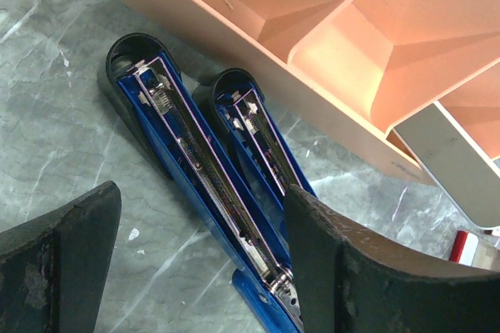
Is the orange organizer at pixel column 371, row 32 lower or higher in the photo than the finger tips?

Higher.

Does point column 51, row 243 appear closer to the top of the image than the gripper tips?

No.

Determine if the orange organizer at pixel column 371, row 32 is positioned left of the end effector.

No.

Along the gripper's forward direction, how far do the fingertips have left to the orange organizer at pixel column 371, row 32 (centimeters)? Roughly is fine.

10

